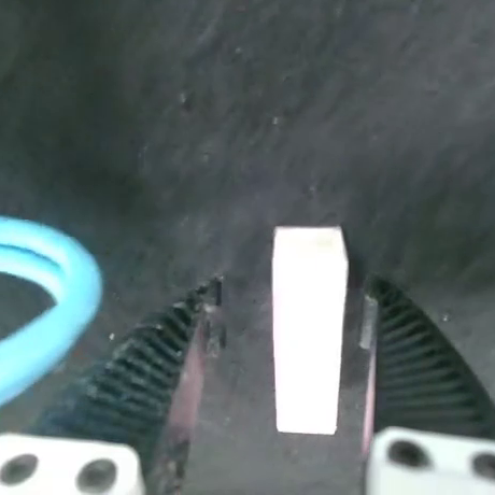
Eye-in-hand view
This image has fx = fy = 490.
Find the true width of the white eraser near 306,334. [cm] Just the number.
1.8
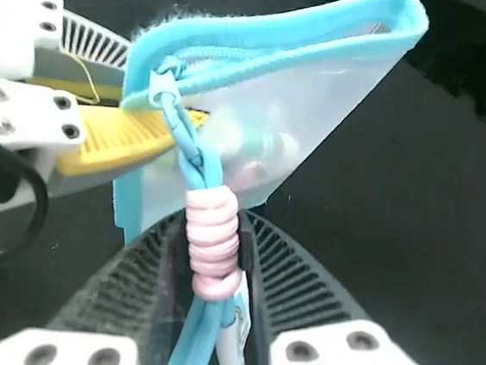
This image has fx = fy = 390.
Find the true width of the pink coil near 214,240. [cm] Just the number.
1.6
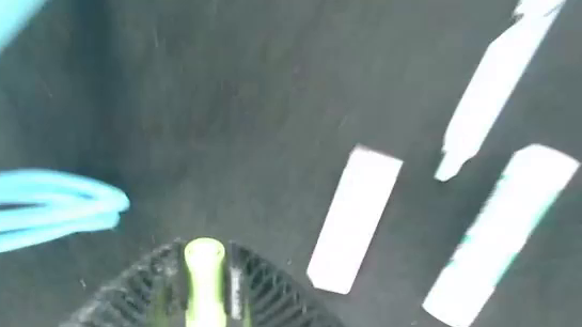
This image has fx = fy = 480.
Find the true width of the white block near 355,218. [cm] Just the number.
2.4
